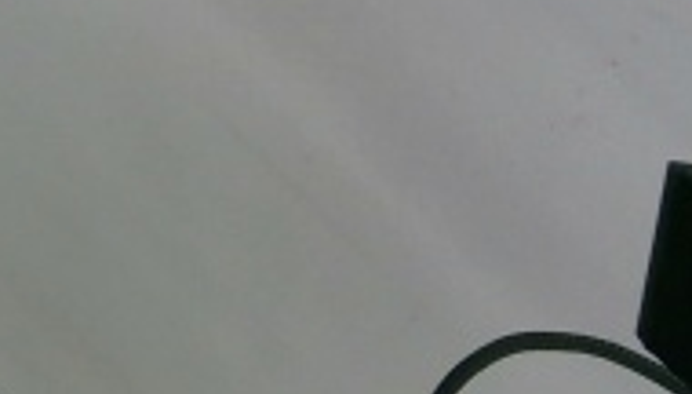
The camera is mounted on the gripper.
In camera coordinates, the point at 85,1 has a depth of 26.4 cm.
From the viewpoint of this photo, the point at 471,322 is 29.3 cm away.
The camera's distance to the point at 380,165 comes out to 28.2 cm.
